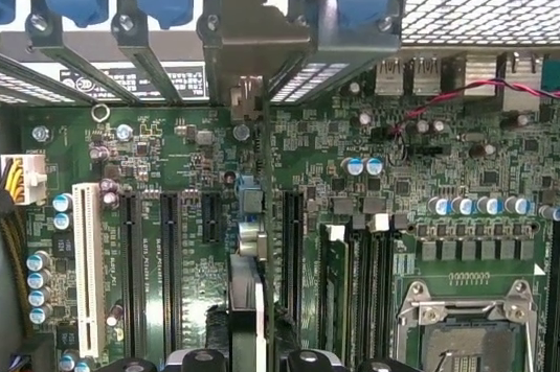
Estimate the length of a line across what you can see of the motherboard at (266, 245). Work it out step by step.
Physical span ≈ 27.2 cm
Edges: (29, 234), (547, 260)
Span in pixels = √((547 − 29)² + (260 − 234)²) = 519 px
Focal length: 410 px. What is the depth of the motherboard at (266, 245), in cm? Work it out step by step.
Distance from the camera = focal length × physical span / span in pixels = 410 × 27.2 / 519 = 21.5 cm
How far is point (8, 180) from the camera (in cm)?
17.8
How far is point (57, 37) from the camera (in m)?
0.097
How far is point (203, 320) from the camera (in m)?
0.215
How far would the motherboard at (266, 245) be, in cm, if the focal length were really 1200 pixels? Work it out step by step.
Distance from the camera = focal length × physical span / span in pixels = 1200 × 27.2 / 519 = 62.9 cm
